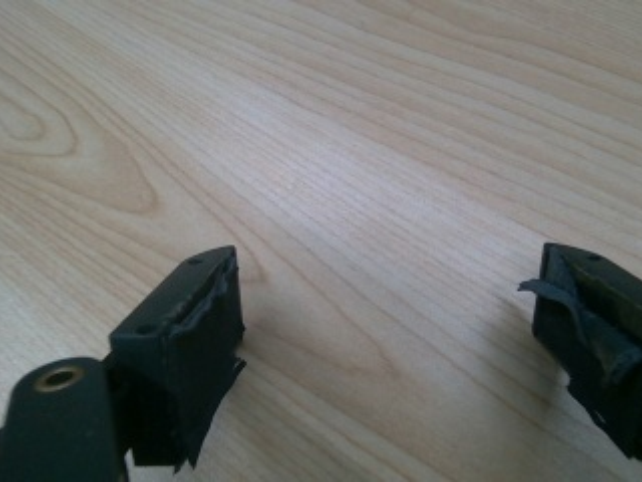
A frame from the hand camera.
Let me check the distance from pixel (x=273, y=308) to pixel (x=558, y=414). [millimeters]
Roughly 70 mm.
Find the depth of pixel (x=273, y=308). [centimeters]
Roughly 10.9 cm.
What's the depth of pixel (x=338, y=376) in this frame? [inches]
Roughly 3.9 in.
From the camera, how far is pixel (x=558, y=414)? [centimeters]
Roughly 9.2 cm.
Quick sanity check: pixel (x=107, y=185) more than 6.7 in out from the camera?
No.
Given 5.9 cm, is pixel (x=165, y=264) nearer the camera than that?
No.
